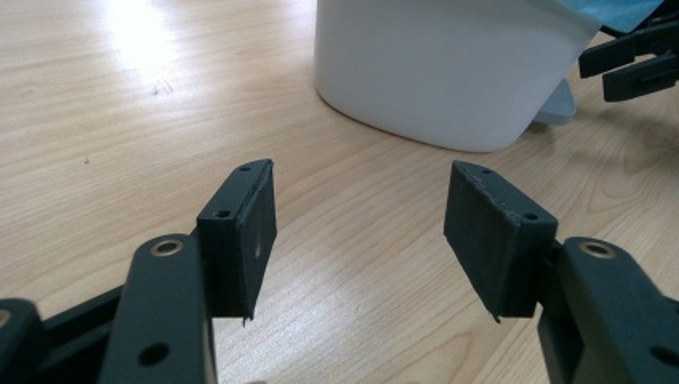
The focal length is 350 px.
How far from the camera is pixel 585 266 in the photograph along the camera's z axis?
0.217 feet

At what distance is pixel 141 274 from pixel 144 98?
0.234 metres

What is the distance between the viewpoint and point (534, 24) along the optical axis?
0.188 metres

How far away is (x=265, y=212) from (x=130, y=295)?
0.137 ft

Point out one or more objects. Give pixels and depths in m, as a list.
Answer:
- white bin (447,72): 0.217 m

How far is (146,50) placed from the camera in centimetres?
30.0

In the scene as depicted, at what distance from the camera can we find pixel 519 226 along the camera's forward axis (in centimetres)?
7.4

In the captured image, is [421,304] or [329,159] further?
[329,159]

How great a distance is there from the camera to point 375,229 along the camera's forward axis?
8.01 inches

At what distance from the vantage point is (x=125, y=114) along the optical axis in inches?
9.52

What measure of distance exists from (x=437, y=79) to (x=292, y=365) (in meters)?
0.184

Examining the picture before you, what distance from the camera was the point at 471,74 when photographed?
214mm

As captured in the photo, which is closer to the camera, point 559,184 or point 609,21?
point 609,21

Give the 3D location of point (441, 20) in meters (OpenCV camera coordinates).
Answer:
(0.059, -0.097, 0.195)

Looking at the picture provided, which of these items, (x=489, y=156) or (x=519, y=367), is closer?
(x=519, y=367)

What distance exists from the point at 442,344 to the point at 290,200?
11.3 cm

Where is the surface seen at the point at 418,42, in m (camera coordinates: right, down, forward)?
(0.049, -0.090, 0.209)

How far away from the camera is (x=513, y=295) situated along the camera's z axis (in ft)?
0.263
